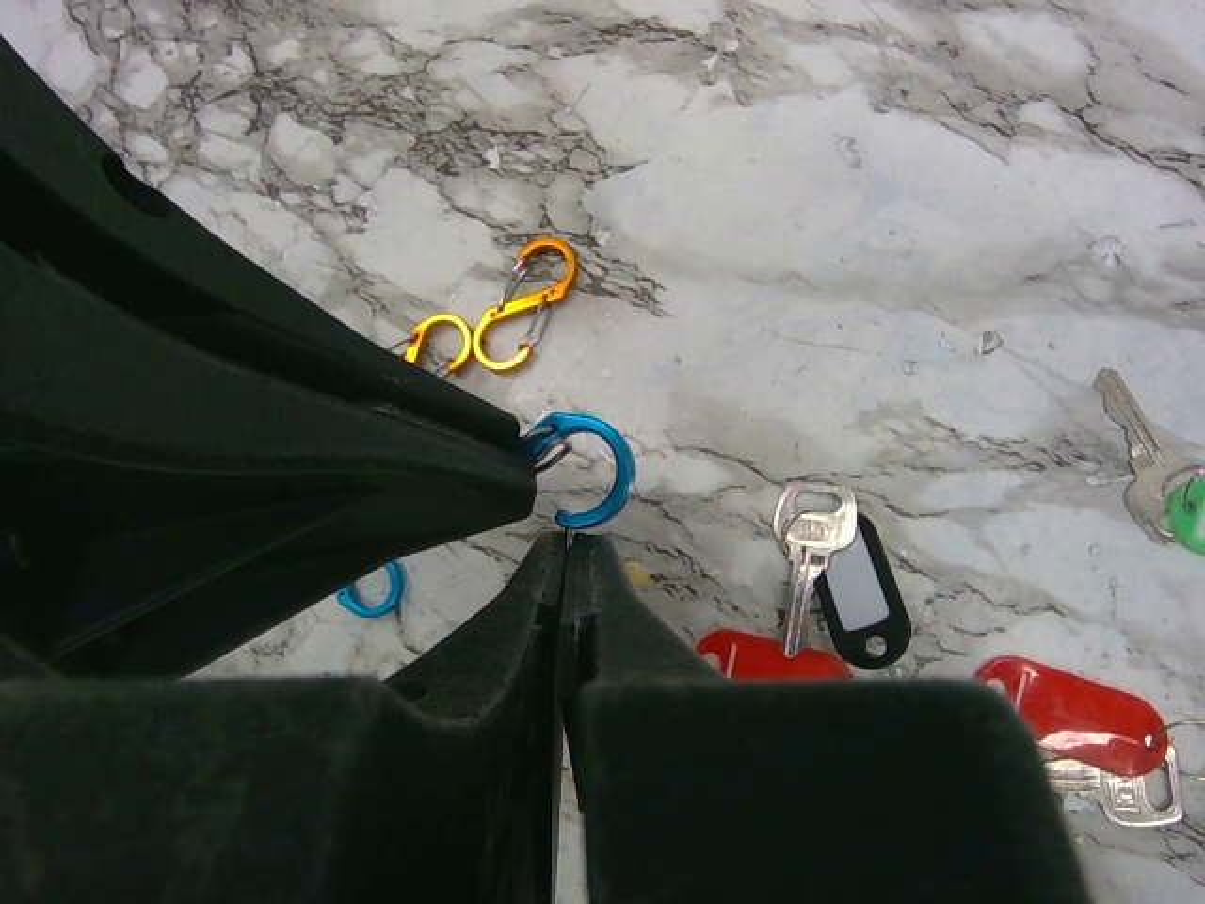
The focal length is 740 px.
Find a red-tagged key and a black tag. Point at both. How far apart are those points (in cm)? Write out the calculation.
Red-tagged key: pixel (1102, 726), depth ≈ 20.2 cm
Black tag: pixel (863, 607), depth ≈ 20.9 cm
Offset across the image ≈ 7.1 cm
Depth offset = 20.9 − 20.2 = 0.7 cm
Distance = √(offset across the image² + depth offset²) = √(7.1² + 0.7²) = 7.1 cm
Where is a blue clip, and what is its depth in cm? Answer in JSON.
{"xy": [558, 424], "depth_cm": 14.7}
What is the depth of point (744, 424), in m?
0.240
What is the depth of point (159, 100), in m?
0.317
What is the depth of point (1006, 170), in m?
0.237
